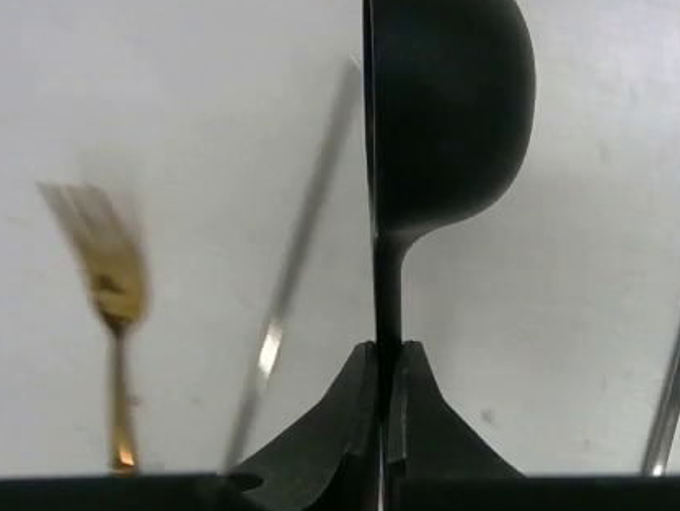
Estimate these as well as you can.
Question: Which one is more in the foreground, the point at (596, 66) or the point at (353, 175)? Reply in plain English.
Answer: That would be the point at (596, 66).

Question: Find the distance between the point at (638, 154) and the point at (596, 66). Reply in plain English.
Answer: Close to 2.7 cm.

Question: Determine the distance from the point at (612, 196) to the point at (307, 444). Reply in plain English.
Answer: They're about 12.6 cm apart.

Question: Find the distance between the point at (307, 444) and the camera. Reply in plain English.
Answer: The camera is 8.8 cm from the point at (307, 444).

